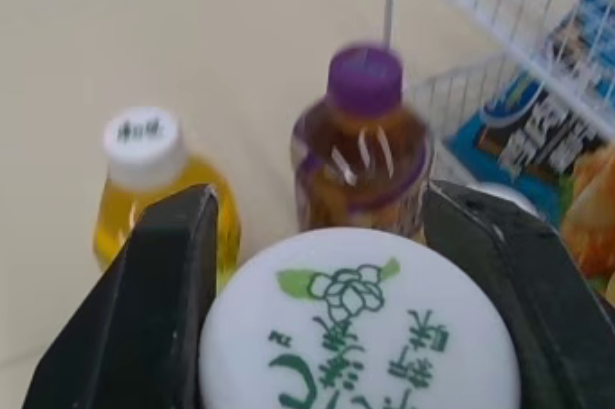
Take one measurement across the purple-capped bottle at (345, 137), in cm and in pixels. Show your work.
Physical span ≈ 5.9 cm
Edge pixels: (292, 133), (430, 144)
Span in pixels = sqrt((430 - 292)^2 + (144 - 133)^2) = 138 px
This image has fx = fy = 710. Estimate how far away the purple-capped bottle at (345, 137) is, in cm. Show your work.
Depth = focal length * physical span / span in pixels = 710 * 5.9 / 138 = 30.4 cm
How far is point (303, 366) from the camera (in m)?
0.067
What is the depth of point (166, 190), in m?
0.268
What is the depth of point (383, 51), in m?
0.287
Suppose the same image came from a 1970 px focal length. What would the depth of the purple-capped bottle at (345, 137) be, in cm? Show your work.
Depth = focal length * physical span / span in pixels = 1970 * 5.9 / 138 = 84.2 cm
